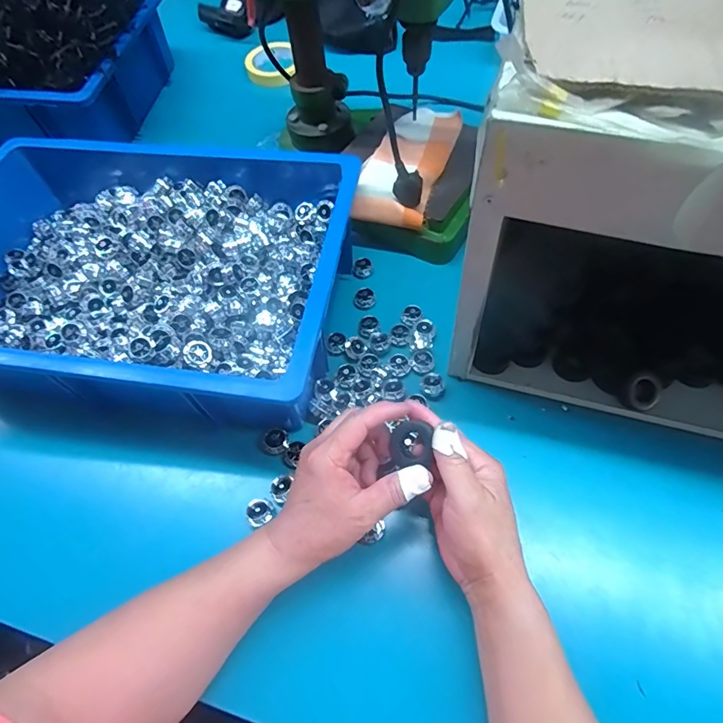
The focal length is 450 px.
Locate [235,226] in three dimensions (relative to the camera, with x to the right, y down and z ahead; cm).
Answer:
(-14.2, -15.1, 50.9)

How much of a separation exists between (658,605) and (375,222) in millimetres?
461

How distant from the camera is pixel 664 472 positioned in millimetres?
415

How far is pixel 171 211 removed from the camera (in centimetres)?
51.5

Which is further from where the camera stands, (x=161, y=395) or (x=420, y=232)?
(x=420, y=232)

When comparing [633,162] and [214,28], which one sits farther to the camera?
[214,28]

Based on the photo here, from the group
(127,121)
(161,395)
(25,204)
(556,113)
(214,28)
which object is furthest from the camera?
(214,28)

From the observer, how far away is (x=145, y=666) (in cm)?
31.0

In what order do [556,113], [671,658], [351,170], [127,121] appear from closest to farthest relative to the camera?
1. [556,113]
2. [671,658]
3. [351,170]
4. [127,121]

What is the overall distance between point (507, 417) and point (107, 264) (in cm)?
47.3

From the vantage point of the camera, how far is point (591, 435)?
0.44m

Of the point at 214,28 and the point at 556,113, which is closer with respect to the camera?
the point at 556,113

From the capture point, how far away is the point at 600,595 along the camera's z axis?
374 millimetres

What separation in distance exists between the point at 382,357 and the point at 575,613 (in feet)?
0.93

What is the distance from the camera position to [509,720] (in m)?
0.28

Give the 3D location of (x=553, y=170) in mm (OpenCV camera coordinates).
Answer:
(109, -109, 259)

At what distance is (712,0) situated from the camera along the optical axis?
11.13 inches

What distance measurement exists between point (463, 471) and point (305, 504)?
11.6cm

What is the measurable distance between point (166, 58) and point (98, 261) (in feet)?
1.62

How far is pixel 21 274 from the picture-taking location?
21.64 inches

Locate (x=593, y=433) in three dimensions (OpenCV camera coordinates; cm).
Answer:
(22.4, 6.9, 43.8)

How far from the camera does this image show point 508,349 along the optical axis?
454 mm

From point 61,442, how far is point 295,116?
1.678 ft
